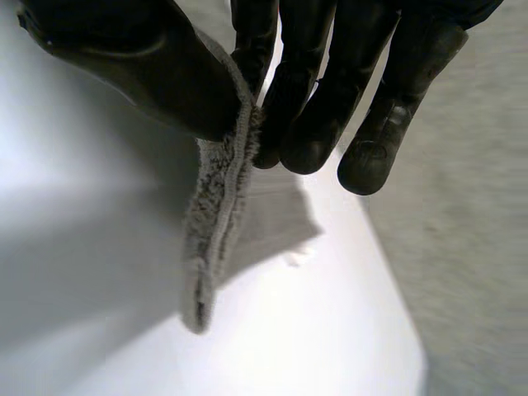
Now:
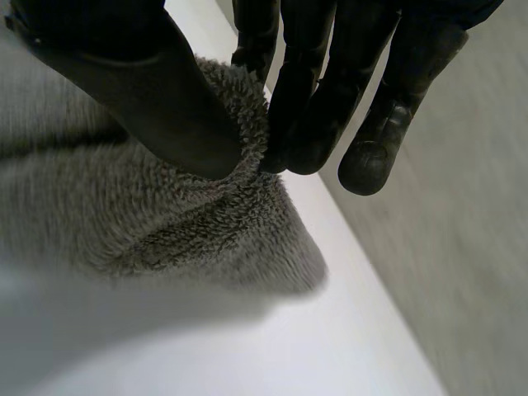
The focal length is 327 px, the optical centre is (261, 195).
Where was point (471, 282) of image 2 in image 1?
[444, 211]
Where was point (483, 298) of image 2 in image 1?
[452, 226]
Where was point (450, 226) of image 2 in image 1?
[433, 159]
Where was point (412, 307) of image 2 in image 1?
[388, 232]
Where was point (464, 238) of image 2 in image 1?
[443, 171]
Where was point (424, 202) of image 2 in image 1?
[413, 135]
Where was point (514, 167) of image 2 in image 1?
[501, 104]
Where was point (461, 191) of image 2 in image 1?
[448, 126]
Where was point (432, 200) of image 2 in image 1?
[420, 133]
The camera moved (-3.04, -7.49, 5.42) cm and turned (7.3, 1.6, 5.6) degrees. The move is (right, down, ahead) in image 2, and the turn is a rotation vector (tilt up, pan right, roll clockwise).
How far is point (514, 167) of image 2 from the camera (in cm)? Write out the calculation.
Same point in image 1: (501, 104)
Lens distortion: small
Corrected for the turn = (501, 104) rotated by (-7.3, -1.6, -5.6) degrees = (473, 128)
Disparity in x = 473 − 514 = -41 px
Pixels from centre = 473 − 261 = 212 px
Depth = (focal length × move right − pixels from centre × move ahead) / disparity = (327 × (-3.04) − 212 × 5.42) / (-41) = (-994.08 − 1149.04) / (-41) = -2143.12 / (-41) = 52.3 cm
